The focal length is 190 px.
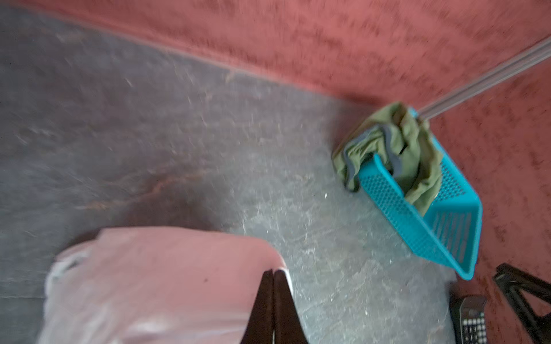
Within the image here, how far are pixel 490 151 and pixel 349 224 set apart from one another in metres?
0.515

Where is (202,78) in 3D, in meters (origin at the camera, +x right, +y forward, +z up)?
(-0.154, 0.418, 0.187)

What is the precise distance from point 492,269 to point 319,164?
590 millimetres

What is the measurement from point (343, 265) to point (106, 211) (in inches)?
17.69

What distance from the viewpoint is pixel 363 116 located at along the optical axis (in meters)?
0.621

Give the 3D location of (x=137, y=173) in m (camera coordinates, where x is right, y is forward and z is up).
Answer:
(-0.223, 0.316, -0.004)

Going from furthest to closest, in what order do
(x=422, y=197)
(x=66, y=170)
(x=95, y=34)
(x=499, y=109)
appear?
(x=499, y=109)
(x=422, y=197)
(x=95, y=34)
(x=66, y=170)

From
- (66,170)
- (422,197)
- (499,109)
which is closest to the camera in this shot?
(66,170)

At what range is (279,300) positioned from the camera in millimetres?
73

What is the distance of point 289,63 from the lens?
1.615 ft

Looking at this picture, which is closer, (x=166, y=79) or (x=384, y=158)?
(x=166, y=79)

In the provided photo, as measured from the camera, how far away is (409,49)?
47.8 cm

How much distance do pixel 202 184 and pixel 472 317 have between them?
766mm

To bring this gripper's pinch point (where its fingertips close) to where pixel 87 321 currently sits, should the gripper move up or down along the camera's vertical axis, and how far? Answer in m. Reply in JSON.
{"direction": "down", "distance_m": 0.106}

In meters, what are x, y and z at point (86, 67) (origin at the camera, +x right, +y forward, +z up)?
(-0.320, 0.330, 0.165)

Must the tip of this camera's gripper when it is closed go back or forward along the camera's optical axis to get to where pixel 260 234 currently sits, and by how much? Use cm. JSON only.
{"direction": "forward", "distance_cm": 27.9}

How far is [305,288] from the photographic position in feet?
1.239

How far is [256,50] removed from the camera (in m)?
0.454

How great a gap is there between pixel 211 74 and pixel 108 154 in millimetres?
246

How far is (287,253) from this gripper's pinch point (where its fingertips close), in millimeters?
308

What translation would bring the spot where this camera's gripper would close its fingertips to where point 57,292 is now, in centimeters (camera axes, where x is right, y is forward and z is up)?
(-25.1, 13.1, -8.2)

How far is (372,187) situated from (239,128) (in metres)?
0.354

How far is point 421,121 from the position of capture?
1.424 feet

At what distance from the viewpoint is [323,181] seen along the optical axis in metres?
0.478

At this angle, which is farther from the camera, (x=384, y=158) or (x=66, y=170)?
(x=384, y=158)

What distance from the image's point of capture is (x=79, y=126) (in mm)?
302

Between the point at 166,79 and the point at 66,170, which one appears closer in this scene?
the point at 66,170
